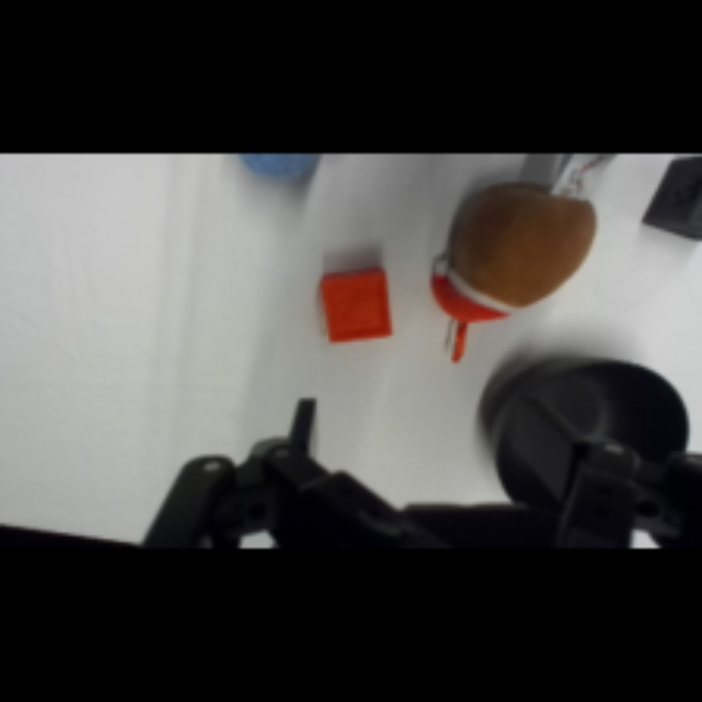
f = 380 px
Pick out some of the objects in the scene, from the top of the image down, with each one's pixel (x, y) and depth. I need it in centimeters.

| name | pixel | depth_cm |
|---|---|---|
| black box | [675, 205] | 31.9 |
| brown plush toy | [512, 246] | 28.1 |
| red square block | [355, 302] | 32.1 |
| black bowl | [615, 402] | 38.6 |

